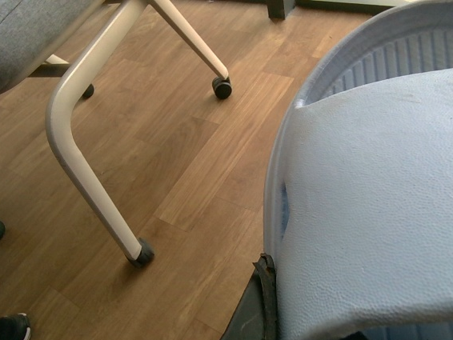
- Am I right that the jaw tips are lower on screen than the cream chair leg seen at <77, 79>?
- yes
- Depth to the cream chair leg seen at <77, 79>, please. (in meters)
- about 0.419 m
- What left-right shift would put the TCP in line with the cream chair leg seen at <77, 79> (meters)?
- 0.235 m left
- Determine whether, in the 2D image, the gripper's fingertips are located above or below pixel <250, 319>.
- above
